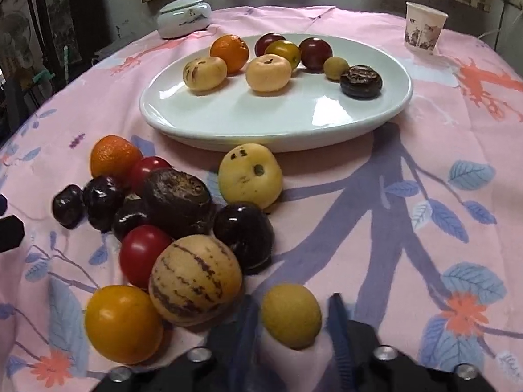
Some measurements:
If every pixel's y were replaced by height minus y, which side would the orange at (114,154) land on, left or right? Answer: left
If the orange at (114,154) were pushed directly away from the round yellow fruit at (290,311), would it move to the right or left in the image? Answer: left
